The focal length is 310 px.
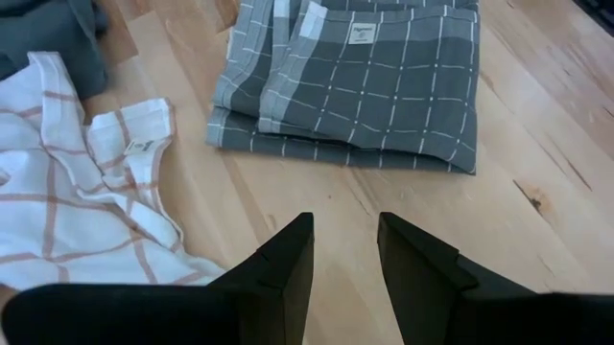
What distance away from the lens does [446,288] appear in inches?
2.37

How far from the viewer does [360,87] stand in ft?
0.953

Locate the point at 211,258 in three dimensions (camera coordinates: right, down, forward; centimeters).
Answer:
(-9.1, 7.6, 28.6)

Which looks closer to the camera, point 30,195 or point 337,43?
point 30,195

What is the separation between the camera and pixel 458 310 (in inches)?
2.22

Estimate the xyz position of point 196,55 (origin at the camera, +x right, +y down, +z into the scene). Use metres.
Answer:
(-0.131, -0.140, 0.357)

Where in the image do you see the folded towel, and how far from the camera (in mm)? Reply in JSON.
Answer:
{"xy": [384, 86], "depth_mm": 290}

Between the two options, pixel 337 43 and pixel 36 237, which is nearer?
pixel 36 237

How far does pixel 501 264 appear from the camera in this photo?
0.268 m

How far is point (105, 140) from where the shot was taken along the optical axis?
1.008ft

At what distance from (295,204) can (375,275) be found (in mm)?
96

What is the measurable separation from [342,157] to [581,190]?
22.1 cm

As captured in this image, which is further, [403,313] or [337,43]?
[337,43]

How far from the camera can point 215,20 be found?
37.1 cm

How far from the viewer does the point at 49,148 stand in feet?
0.945

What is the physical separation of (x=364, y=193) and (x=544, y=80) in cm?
22.3

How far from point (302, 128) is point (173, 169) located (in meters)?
0.143

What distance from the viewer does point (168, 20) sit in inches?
14.81
